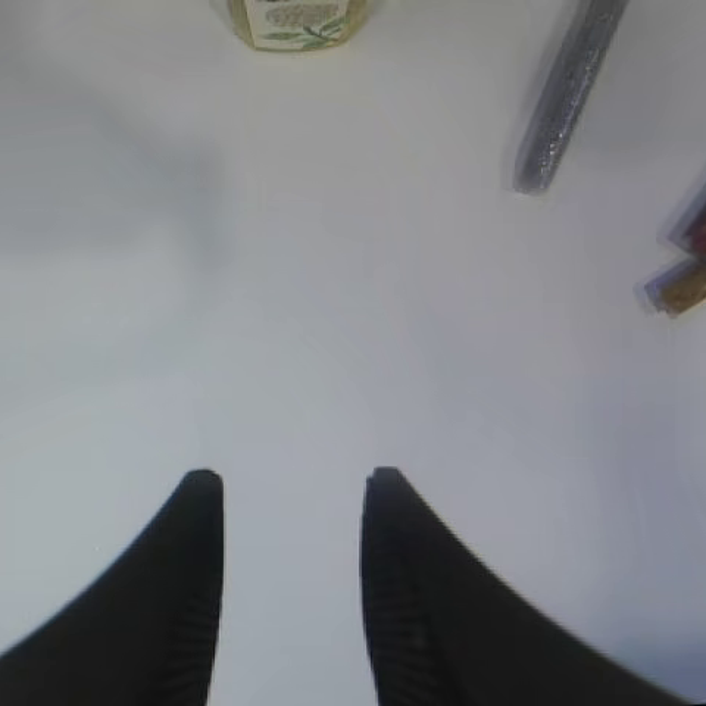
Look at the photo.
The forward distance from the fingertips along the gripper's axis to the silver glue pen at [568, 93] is 242 mm.
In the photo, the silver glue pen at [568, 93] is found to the right of the gripper.
